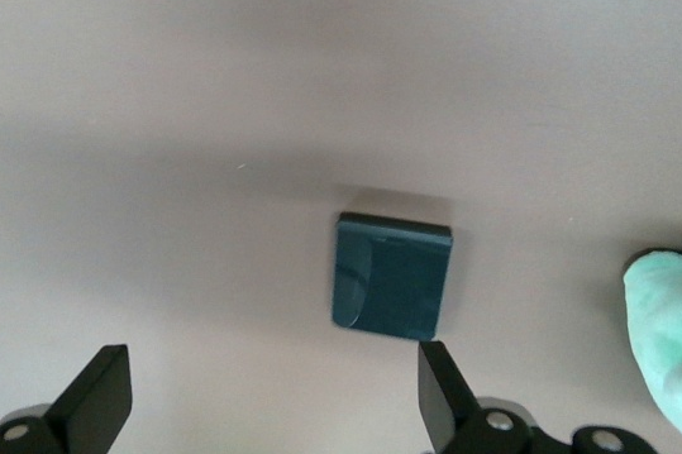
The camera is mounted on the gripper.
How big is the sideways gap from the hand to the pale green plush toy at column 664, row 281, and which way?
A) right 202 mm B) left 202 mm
A
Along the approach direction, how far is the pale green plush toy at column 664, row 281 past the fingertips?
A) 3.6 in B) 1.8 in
A
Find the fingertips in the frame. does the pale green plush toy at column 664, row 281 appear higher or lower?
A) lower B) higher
B
